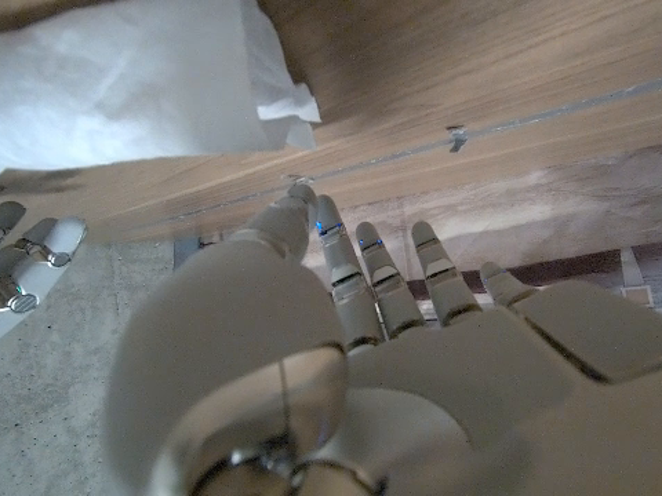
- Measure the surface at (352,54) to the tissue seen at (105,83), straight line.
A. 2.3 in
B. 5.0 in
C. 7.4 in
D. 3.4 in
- D
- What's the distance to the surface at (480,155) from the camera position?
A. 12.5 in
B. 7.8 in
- A
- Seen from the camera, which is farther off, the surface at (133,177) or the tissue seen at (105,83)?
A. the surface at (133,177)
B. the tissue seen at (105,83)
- A
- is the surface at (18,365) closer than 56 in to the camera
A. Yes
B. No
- A
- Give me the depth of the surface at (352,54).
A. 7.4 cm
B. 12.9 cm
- B
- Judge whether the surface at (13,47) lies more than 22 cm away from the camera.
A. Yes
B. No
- B
